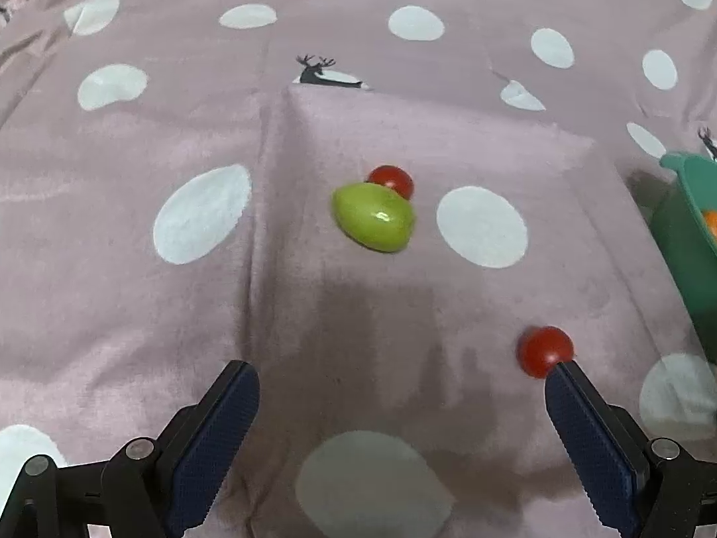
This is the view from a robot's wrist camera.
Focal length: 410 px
If this photo were flipped left-to-right, would the green fruit at pixel (372, 214) appear to the left or right of the red tomato at pixel (545, 345)?
Options: left | right
right
Starting at the red tomato at pixel (545, 345) and applying the offset to the green fruit at pixel (372, 214) twice, on which side of the green fruit at pixel (372, 214) do you land, left or right?
Options: right | left
left
